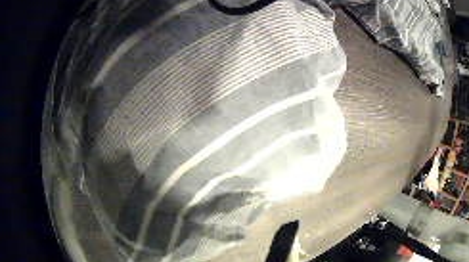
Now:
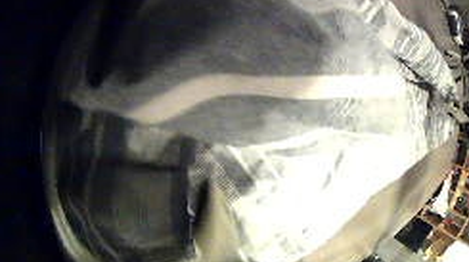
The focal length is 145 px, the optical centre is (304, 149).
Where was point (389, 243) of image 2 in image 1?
[399, 199]
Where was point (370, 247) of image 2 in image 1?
[392, 182]
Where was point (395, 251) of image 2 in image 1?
[411, 208]
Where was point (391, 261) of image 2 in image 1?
[408, 222]
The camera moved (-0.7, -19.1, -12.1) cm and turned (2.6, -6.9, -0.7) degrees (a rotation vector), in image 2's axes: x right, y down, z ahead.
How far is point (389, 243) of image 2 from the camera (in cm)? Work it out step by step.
Match in image 1: (399, 199)
Lens distortion: too large to triangulate
Depth by eye ~ 42.4 cm
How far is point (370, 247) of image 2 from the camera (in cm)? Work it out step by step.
Match in image 1: (392, 182)
Lens distortion: too large to triangulate
Depth by eye ~ 30.6 cm
